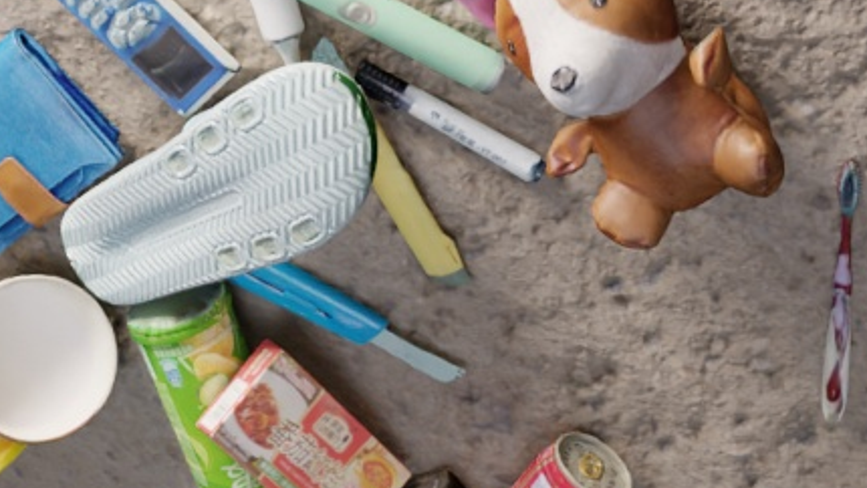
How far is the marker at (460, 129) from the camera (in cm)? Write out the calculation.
Edges: (355, 70), (544, 175)
True span parallel to the image plane ≈ 13.2 cm
Span in pixels = √((544 - 355)² + (175 - 70)²) = 216 px
Focal length ≈ 1850 px
Distance from the camera = focal length · true span / span in pixels = 1850 · 13.2 / 216 = 113.1 cm
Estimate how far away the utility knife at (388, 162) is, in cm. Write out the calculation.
Edges: (313, 50), (457, 282)
True span parallel to the image plane ≈ 16.9 cm
Span in pixels = √((457 - 313)² + (282 - 50)²) = 273 px
Distance from the camera = focal length · true span / span in pixels = 1850 · 16.9 / 273 = 114.5 cm
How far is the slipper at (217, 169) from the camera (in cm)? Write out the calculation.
Edges: (82, 283), (368, 112)
True span parallel to the image plane ≈ 20.7 cm
Span in pixels = √((368 - 82)² + (283 - 112)²) = 333 px
Distance from the camera = focal length · true span / span in pixels = 1850 · 20.7 / 333 = 115.0 cm
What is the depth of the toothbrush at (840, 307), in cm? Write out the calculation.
Edges: (849, 162), (834, 421)
True span parallel to the image plane ≈ 16.0 cm
Span in pixels = √((849 - 834)² + (421 - 162)²) = 259 px
Distance from the camera = focal length · true span / span in pixels = 1850 · 16.0 / 259 = 114.3 cm
